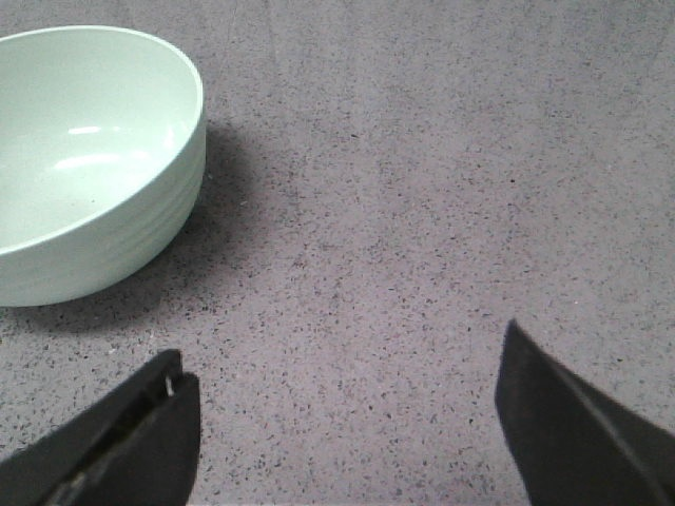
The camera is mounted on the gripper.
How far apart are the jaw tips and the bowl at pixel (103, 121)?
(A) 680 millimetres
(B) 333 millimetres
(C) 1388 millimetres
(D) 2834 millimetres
B
